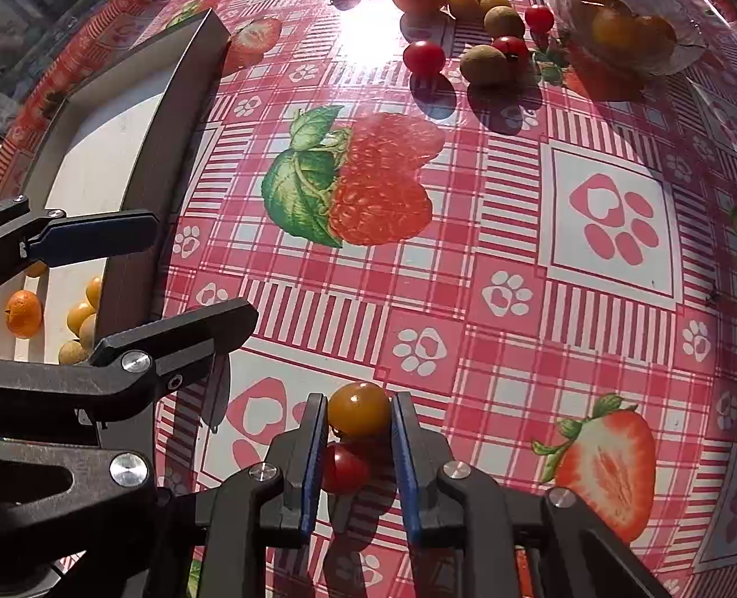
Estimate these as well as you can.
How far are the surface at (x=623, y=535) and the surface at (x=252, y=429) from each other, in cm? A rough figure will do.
17 centimeters
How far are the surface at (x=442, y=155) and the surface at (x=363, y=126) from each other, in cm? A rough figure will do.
4 centimeters
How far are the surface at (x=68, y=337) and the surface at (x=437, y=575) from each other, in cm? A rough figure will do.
25 centimeters
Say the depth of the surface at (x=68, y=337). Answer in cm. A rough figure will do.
17 centimeters
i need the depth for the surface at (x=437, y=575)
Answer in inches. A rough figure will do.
4 inches
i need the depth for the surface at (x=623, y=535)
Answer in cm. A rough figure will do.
9 centimeters
